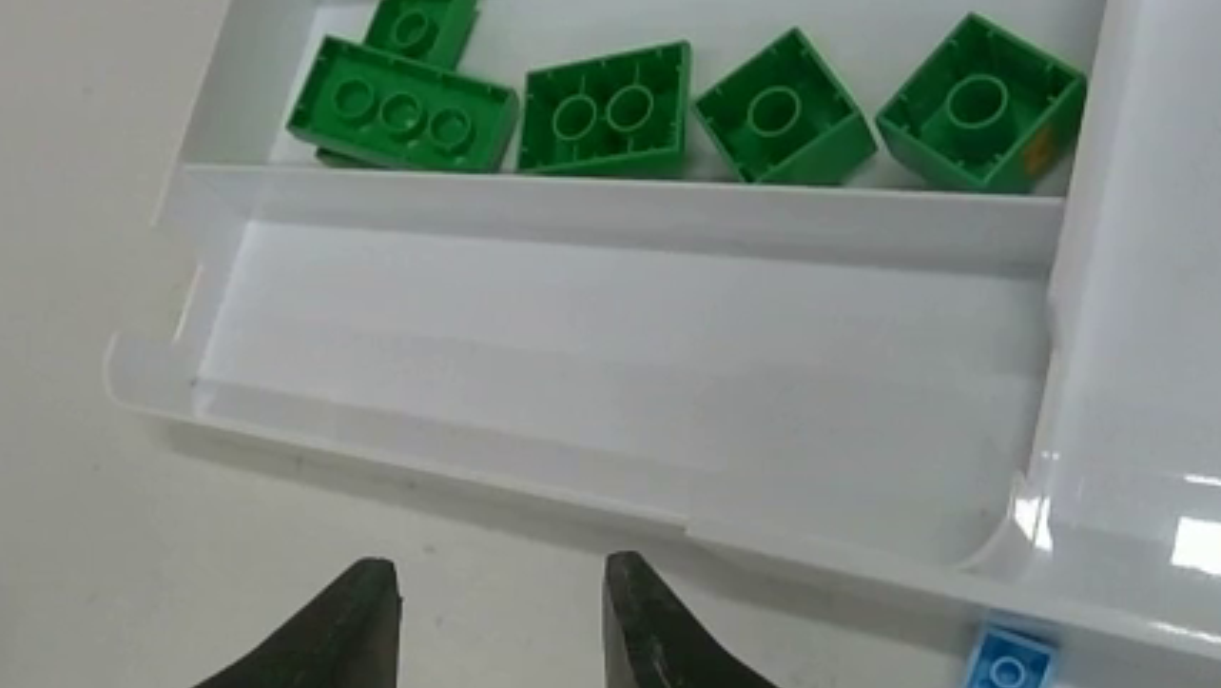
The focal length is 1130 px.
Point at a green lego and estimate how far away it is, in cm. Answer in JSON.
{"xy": [985, 112], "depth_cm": 25.2}
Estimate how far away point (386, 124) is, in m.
0.333
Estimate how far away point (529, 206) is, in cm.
30.2
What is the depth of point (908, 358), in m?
0.261
